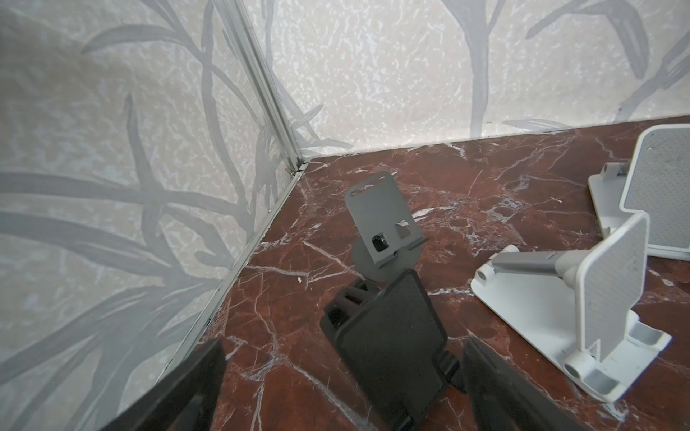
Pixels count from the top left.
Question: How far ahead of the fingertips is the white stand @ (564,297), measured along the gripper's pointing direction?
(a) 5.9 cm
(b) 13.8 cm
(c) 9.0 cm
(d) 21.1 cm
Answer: (c) 9.0 cm

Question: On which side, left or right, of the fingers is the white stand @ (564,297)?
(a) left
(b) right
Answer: (b) right

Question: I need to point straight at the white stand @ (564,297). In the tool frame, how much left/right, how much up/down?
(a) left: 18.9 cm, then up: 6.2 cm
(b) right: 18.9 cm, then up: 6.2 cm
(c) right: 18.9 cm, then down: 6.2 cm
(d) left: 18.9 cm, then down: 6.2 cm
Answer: (c) right: 18.9 cm, then down: 6.2 cm

